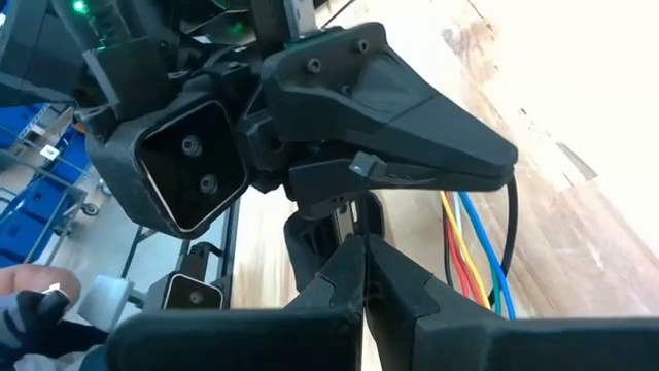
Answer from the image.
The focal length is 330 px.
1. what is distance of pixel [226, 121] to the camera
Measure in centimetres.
15 centimetres
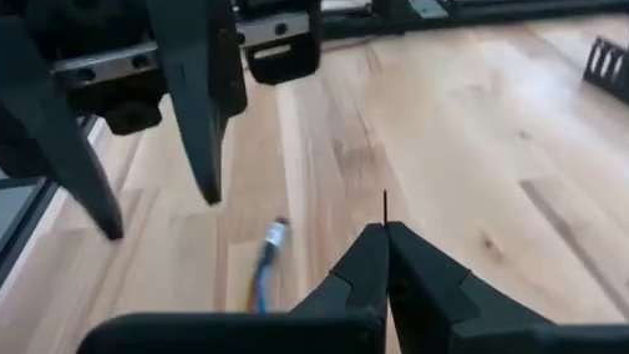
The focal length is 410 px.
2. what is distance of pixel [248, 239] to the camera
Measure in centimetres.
29 centimetres
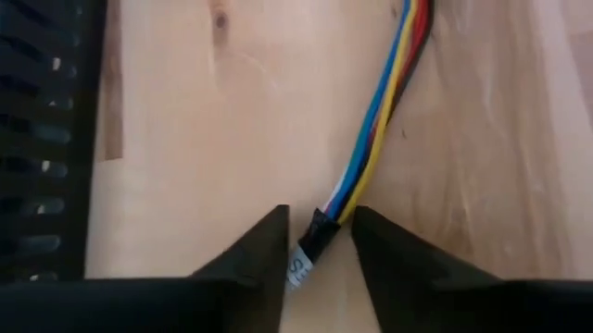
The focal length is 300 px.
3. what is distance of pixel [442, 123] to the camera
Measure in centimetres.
10 centimetres
